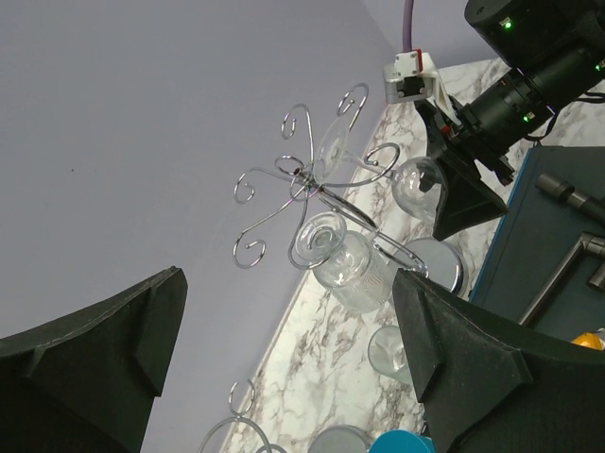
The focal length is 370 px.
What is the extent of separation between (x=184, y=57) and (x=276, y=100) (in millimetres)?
193

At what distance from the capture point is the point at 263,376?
790mm

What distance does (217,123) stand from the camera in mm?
670

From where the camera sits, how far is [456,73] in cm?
81.7

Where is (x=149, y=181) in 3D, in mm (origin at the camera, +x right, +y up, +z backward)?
(-258, 82, -612)

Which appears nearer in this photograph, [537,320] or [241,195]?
[537,320]

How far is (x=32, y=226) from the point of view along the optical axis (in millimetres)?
518

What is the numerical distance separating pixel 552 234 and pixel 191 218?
56.8 cm

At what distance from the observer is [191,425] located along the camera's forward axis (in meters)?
0.738

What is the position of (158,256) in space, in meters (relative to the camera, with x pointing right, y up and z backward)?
(-0.256, -0.044, -0.642)

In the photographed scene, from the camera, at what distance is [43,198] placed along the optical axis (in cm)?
52.2

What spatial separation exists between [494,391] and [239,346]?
763 mm

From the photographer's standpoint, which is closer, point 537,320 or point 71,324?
point 71,324

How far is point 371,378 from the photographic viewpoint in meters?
0.624

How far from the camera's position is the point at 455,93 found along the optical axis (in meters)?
0.791

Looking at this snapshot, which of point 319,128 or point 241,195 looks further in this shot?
point 319,128

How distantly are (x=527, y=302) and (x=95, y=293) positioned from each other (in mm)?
635
